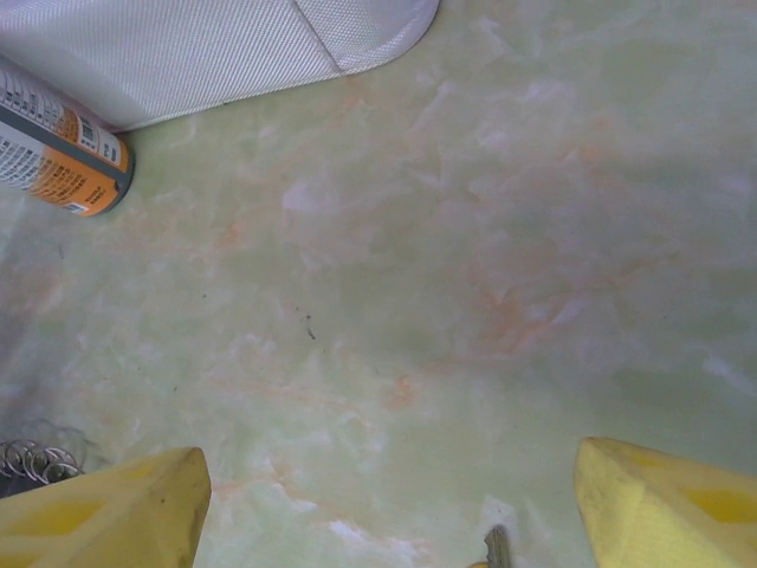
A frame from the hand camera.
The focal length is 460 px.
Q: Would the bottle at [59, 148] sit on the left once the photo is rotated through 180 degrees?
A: no
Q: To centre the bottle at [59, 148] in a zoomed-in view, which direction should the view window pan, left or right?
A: left
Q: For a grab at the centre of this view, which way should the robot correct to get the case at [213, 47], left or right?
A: left
